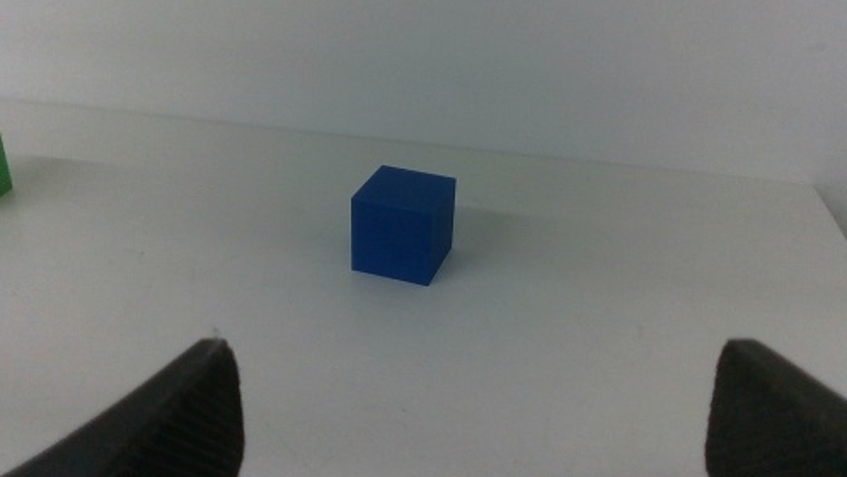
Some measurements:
**Question:** Within 50 millimeters, is the end effector aimed at the blue cube?
**Answer:** No

**Question:** fingertips to the blue cube, forward component along the approach axis only?
**Answer:** 314 millimeters

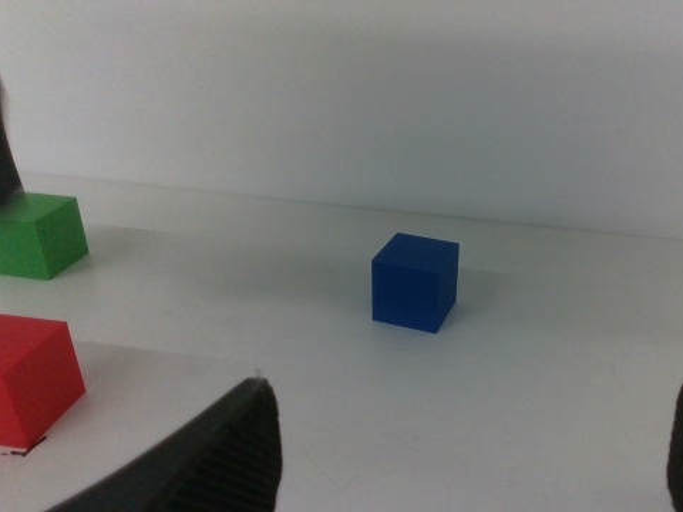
**Question:** Within 40 millimeters, is the end effector aimed at the blue cube located at [413, 282]?
**Answer:** No

**Question:** fingertips to the red cube located at [27, 377], forward component along the approach axis only?
**Answer:** 194 millimeters

